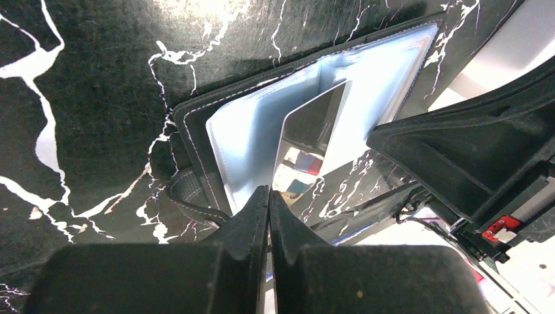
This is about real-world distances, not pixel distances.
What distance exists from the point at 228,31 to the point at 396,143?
136mm

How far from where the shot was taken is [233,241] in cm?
7.9

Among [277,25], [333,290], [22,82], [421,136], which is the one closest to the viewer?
[333,290]

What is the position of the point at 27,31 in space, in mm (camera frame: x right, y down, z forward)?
(-68, -35, 77)

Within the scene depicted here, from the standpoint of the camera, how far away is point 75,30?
0.271 ft

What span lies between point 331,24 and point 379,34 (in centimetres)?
3.5

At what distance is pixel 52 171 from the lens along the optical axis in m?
0.11

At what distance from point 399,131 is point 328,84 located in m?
0.07

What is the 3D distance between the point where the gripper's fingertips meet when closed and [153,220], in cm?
7.0

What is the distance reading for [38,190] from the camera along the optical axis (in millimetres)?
112

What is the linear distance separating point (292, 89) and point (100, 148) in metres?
0.09

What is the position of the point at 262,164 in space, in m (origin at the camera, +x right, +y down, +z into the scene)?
(-0.006, 0.003, 0.166)

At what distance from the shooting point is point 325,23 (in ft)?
0.42

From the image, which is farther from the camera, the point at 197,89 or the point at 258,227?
the point at 197,89

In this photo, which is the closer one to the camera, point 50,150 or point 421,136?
point 50,150

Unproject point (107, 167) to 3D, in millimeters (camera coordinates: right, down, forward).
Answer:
(-71, 3, 121)

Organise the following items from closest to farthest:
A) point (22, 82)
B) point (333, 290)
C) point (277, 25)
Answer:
point (333, 290), point (22, 82), point (277, 25)

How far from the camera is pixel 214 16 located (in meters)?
0.10

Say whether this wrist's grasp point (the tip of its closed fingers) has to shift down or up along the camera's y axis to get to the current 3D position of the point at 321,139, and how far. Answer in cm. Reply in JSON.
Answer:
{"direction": "up", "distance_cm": 3.0}

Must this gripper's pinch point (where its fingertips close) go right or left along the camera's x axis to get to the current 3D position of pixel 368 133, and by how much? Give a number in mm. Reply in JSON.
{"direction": "right", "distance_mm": 71}

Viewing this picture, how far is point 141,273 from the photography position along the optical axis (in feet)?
0.10

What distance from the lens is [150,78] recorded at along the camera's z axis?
0.10m

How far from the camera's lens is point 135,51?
0.10 m

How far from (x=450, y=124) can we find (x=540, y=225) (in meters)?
0.06

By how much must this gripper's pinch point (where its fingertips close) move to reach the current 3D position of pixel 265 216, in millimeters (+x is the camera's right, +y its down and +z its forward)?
(0, 3, -43)

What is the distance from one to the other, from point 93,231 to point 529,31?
0.32 m

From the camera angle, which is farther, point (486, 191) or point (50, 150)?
point (486, 191)
